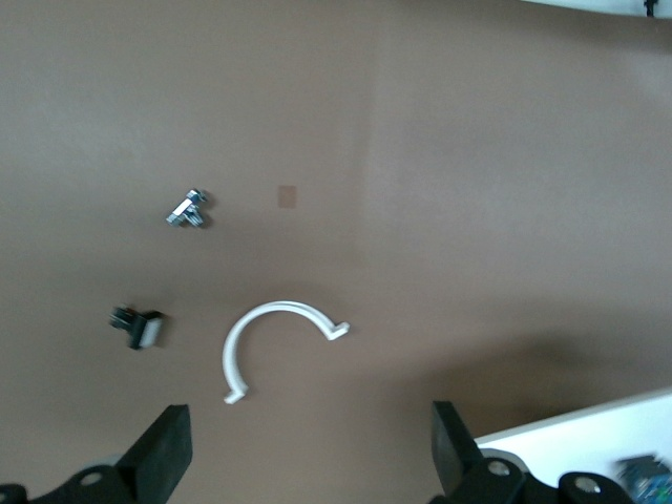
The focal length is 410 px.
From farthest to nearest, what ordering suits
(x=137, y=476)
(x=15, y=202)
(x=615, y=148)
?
(x=15, y=202) → (x=615, y=148) → (x=137, y=476)

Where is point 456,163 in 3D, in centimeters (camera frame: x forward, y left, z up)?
(52.7, -15.2, 12.1)

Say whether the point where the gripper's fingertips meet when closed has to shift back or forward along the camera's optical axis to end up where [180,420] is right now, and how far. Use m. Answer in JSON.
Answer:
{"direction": "back", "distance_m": 0.025}

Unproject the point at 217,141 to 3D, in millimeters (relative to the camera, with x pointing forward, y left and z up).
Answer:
(533, 160, 152)

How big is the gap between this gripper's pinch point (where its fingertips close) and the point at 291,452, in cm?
48.6

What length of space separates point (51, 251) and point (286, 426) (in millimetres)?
411

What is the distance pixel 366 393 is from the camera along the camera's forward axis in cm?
57.5

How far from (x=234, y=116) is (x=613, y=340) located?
0.593m

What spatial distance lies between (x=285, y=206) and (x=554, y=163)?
356 millimetres

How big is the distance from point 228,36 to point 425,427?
592 millimetres

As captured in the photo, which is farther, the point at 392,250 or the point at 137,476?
the point at 392,250

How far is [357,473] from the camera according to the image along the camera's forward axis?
593mm

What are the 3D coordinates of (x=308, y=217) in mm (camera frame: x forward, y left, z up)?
(543, 41, 52)

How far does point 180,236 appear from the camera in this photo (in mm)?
553

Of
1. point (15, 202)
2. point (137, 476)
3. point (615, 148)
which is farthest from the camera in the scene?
point (15, 202)

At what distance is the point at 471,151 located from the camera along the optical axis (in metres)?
0.525

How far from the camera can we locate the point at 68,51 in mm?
524

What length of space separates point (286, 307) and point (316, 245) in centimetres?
9.4

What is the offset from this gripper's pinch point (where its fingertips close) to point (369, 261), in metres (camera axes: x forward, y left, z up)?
(0.385, -0.050, 0.055)

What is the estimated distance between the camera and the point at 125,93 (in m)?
0.529

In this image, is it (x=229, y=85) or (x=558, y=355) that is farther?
(x=558, y=355)

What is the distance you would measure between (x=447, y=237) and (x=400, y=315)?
123 millimetres

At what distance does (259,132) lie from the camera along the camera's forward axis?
1.739 feet

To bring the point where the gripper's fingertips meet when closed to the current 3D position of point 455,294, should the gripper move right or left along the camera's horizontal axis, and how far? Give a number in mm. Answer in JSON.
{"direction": "right", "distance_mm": 167}

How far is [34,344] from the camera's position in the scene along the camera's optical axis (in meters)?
0.582

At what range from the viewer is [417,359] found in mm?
566

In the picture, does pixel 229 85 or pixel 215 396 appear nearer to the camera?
pixel 229 85
